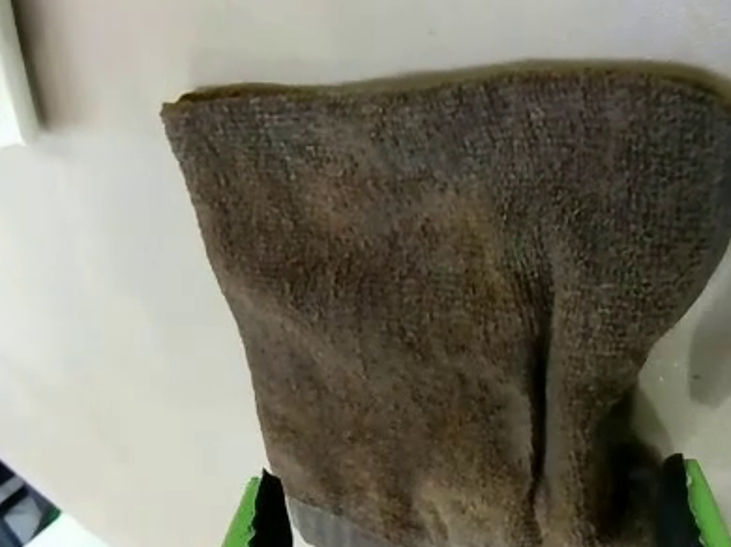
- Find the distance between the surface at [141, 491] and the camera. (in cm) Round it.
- approx. 37 cm
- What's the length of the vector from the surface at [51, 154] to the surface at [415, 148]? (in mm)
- approx. 176 mm
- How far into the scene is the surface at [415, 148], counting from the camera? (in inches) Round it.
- approx. 6 in
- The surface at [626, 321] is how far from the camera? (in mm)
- approx. 134 mm
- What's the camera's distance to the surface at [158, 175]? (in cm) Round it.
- approx. 22 cm
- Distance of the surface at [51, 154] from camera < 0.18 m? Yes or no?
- no
